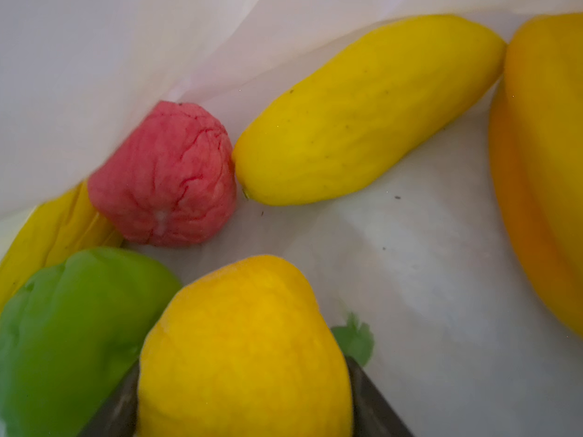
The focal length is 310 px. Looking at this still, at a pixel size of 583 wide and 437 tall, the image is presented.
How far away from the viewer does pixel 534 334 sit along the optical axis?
0.123 m

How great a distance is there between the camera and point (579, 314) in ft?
0.356

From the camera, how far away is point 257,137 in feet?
0.442

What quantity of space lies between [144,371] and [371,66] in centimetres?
12.7

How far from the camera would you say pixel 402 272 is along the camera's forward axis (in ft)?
0.465

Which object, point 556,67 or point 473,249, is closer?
point 556,67

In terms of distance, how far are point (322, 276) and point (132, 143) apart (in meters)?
0.101

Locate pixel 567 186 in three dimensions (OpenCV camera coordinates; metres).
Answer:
(0.080, -0.010, 0.106)

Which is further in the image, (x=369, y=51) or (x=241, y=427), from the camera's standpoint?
(x=369, y=51)

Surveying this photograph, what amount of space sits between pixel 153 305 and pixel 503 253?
0.138 meters

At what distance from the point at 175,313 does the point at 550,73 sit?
139 millimetres

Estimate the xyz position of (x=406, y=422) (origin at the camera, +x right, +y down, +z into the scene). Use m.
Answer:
(0.038, 0.065, 0.120)

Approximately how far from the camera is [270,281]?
0.290 feet

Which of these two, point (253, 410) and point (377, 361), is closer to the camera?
point (253, 410)

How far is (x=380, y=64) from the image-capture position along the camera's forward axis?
0.129m

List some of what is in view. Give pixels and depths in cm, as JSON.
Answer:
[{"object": "round yellow fruit", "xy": [245, 360], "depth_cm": 7.3}]

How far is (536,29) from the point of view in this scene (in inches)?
5.05

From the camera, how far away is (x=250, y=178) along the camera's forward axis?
0.139 m
